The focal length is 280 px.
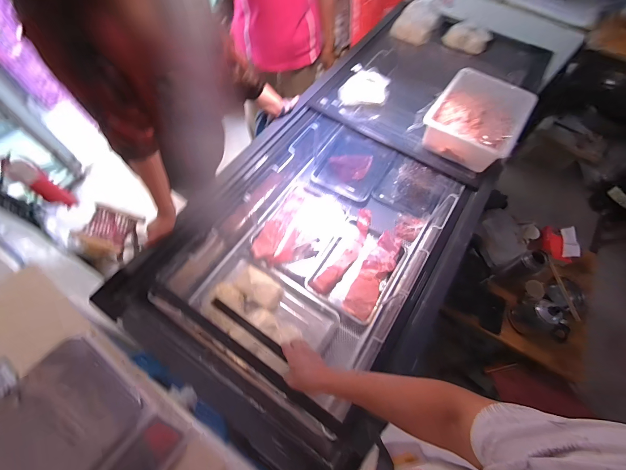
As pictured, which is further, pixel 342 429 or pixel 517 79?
pixel 517 79

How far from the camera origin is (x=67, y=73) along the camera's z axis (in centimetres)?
58.9

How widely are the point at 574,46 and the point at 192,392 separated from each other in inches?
105.08

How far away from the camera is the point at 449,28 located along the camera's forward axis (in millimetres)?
1439

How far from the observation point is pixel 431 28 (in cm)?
144.4

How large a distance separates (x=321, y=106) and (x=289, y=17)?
397 millimetres

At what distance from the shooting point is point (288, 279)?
1145 mm

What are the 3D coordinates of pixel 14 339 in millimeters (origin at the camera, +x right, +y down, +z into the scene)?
(-698, 245, 664)

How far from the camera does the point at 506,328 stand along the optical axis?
44.34 inches

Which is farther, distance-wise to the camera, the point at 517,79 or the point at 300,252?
the point at 517,79

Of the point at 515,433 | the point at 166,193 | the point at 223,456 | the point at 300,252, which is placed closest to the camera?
the point at 515,433

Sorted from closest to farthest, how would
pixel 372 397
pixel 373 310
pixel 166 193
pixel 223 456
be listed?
pixel 372 397 → pixel 223 456 → pixel 166 193 → pixel 373 310

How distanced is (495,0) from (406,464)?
2.69m

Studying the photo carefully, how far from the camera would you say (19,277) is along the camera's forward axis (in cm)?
72.0

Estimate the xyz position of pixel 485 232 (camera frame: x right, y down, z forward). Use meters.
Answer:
(0.685, -0.009, 1.129)

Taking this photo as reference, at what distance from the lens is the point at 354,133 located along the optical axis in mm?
1348

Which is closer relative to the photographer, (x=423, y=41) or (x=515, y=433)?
(x=515, y=433)

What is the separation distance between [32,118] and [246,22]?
5.135 ft

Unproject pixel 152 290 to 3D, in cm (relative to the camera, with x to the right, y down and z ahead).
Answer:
(-48.7, 16.9, 86.4)

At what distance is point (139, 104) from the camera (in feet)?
2.31

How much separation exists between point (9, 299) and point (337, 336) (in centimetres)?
96.3

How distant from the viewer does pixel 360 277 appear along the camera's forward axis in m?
1.15

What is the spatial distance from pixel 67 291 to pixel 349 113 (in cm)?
153.1
